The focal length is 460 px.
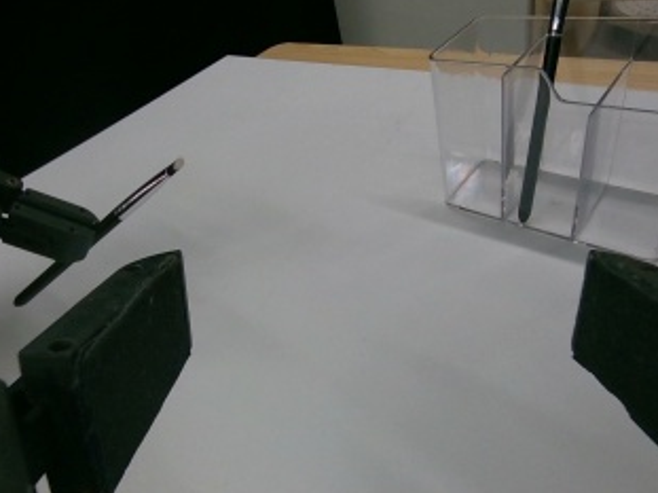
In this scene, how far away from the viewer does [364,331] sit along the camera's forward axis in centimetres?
24.8

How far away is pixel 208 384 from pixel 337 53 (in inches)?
19.97

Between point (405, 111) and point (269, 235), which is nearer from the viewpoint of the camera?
point (269, 235)

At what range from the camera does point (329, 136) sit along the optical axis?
0.41m

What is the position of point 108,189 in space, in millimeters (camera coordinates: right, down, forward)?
(-211, -55, 444)

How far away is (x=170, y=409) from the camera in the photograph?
242 millimetres

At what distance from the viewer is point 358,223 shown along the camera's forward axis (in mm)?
316

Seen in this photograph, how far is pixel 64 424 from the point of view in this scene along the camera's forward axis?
0.201 ft

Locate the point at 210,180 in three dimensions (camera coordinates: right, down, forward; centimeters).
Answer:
(-10.5, -5.8, 40.9)

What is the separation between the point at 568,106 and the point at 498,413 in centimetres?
14.1

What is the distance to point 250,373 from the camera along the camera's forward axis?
0.808 feet

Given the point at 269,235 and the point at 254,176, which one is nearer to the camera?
the point at 269,235

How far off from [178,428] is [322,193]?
19.1cm

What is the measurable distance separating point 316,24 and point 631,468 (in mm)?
1681

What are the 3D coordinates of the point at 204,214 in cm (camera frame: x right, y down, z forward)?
(-10.0, -2.6, 37.1)

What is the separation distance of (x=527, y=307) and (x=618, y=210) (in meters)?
0.07

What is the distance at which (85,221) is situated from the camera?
25.5 centimetres

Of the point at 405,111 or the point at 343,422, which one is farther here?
the point at 405,111

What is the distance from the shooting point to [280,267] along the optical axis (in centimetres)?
30.2

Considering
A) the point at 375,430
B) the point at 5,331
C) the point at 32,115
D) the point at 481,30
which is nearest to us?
the point at 375,430

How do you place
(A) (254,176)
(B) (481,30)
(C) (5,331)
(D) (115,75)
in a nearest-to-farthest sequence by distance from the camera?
(B) (481,30) < (C) (5,331) < (A) (254,176) < (D) (115,75)

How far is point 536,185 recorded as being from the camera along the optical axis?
0.25 m
